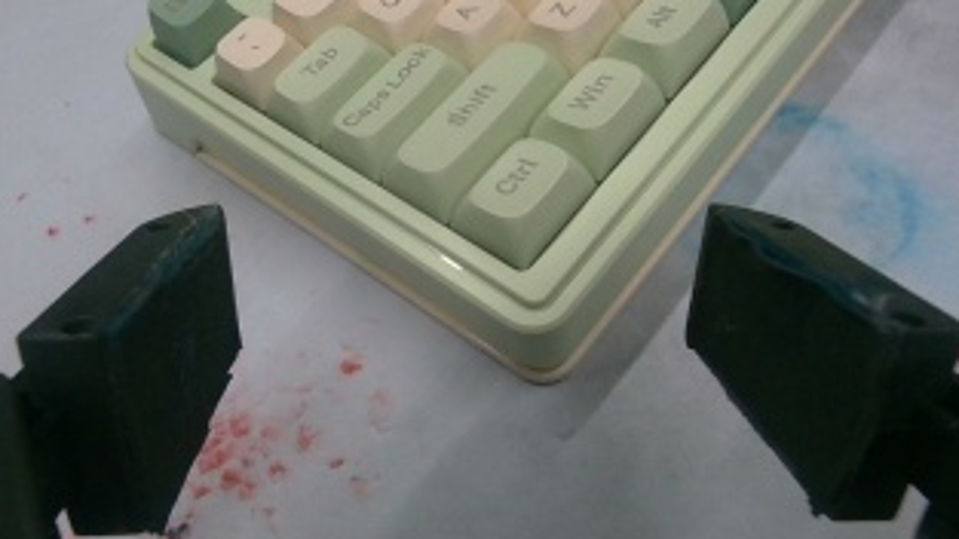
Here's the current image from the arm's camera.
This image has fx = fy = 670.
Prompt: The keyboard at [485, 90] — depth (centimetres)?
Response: 13.2cm

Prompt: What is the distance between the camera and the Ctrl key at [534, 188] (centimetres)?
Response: 11.8cm

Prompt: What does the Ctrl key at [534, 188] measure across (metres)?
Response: 0.021m

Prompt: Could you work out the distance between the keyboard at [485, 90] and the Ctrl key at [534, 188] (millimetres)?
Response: 27mm

